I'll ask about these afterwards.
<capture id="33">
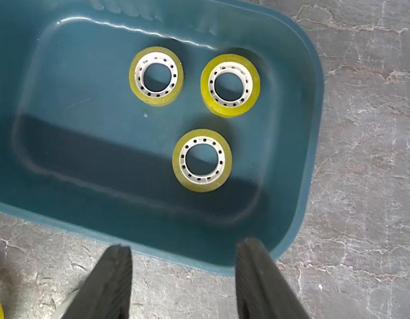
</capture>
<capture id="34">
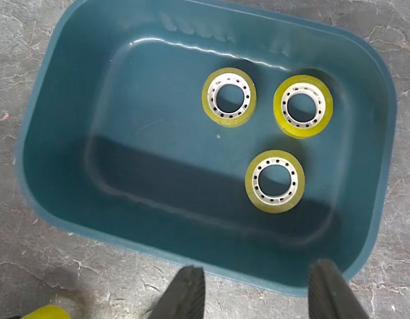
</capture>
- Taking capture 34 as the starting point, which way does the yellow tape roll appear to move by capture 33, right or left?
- Left.
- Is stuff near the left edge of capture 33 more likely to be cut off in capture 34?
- No.
